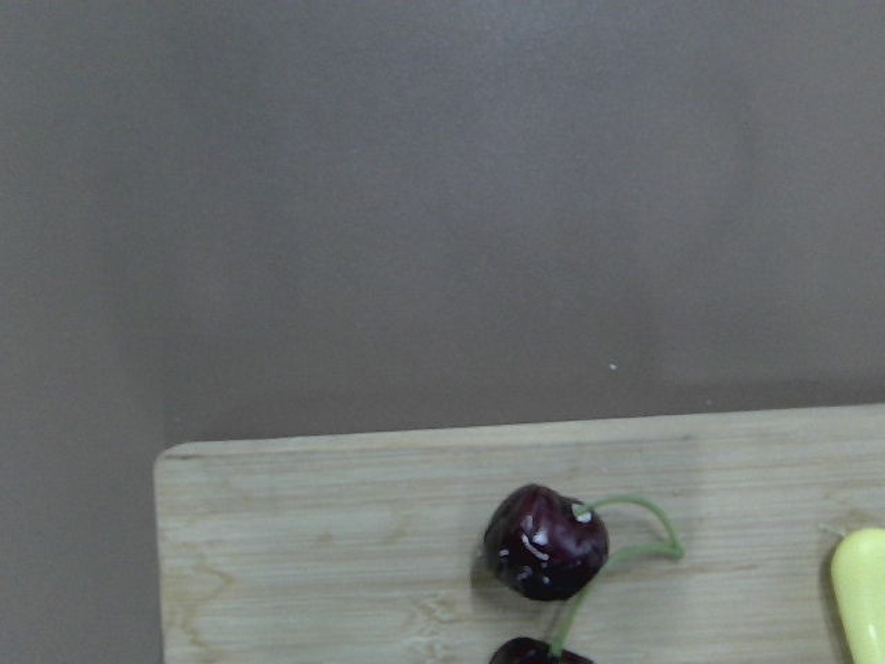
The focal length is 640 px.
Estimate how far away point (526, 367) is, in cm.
18.9
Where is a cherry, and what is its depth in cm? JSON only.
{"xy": [545, 545], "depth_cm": 14.9}
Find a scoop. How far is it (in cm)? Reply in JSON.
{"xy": [859, 559], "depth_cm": 16.3}
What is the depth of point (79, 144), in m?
0.190
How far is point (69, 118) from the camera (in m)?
0.190
